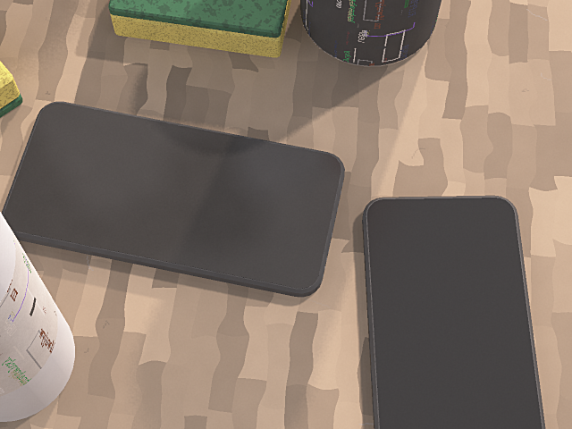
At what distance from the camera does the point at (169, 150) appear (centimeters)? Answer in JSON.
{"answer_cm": 49.9}
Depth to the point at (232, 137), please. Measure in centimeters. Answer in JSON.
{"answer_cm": 50.2}
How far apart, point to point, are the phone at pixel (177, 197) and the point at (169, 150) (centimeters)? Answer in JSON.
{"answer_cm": 2.7}
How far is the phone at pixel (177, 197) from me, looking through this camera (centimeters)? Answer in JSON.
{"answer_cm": 48.8}
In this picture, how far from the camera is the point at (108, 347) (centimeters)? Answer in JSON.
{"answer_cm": 46.5}
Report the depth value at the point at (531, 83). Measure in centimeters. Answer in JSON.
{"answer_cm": 52.6}
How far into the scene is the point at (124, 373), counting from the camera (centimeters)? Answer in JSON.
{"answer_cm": 46.0}
